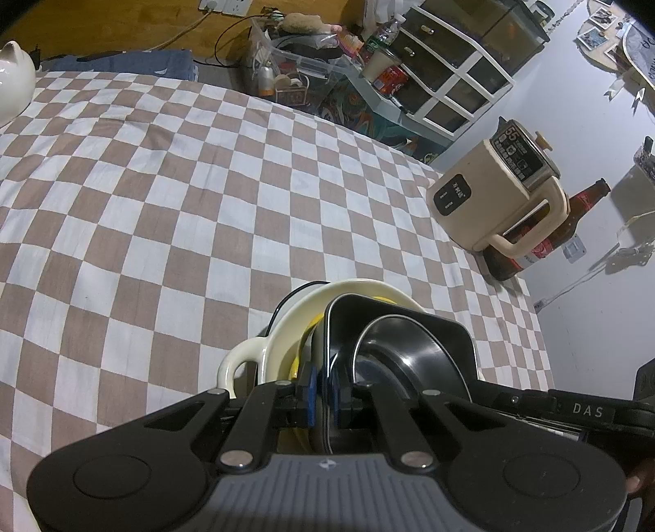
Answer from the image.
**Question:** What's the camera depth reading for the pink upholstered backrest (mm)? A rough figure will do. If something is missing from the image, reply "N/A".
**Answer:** N/A

**Question:** Give a pixel on a cream electric kettle, and its distance along the optical axis in mm. If something is missing from the image, reply "N/A".
**Answer:** column 491, row 192, 385 mm

**Question:** dist the brown beer bottle at column 573, row 212 to pixel column 258, row 106 (mm)? A rough figure will do. If something is missing from the image, reply "N/A".
**Answer:** 517

**Question:** Where in the image can you see the checked cloth? If something is missing from the image, reply "N/A".
**Answer:** column 163, row 204

**Question:** Can the camera see the black round bowl right now? (Y/N)
**Answer:** Y.

